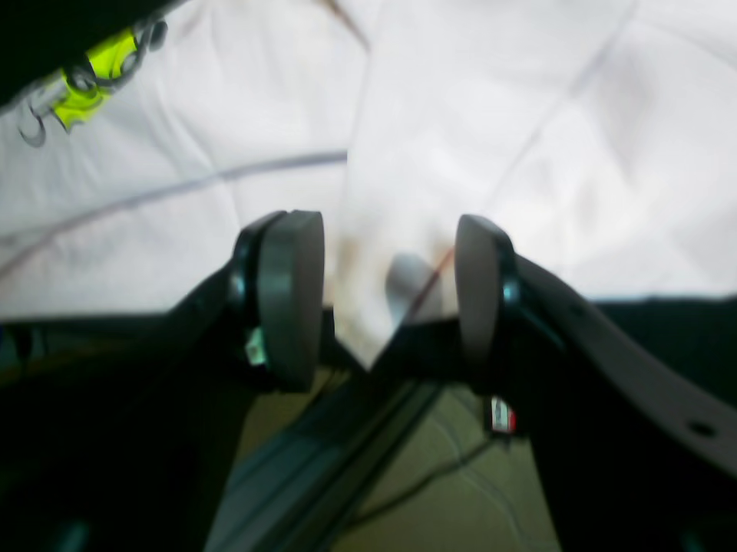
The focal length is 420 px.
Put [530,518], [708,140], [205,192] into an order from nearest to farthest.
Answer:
[708,140] < [205,192] < [530,518]

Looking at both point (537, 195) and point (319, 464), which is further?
point (319, 464)

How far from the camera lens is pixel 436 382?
8.25 inches

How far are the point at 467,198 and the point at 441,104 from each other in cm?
3.8

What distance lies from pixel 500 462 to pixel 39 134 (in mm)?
1079

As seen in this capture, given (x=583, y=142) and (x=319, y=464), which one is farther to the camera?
(x=319, y=464)

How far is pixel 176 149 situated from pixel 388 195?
12.4 cm

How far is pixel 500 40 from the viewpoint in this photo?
0.497ft

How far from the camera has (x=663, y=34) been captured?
5.18 inches

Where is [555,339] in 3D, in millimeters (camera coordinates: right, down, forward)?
(33, 11, 73)

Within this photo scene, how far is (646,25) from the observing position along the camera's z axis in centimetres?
13.3

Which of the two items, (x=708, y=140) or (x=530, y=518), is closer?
(x=708, y=140)

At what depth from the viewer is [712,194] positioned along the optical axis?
5.43 inches

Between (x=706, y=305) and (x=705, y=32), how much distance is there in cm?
9.1

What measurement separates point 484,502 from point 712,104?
116.2cm

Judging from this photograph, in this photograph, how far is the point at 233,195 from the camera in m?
0.235

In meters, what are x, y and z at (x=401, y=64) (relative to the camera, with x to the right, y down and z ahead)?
(0.013, -0.083, 0.164)

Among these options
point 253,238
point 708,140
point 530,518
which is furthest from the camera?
point 530,518

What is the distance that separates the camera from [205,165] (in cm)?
22.7

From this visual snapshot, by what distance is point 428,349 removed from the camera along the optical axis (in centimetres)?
20.4

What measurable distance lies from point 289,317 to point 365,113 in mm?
113

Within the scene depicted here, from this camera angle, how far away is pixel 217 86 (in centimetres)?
19.7

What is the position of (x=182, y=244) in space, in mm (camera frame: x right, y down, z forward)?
(-114, -20, 263)
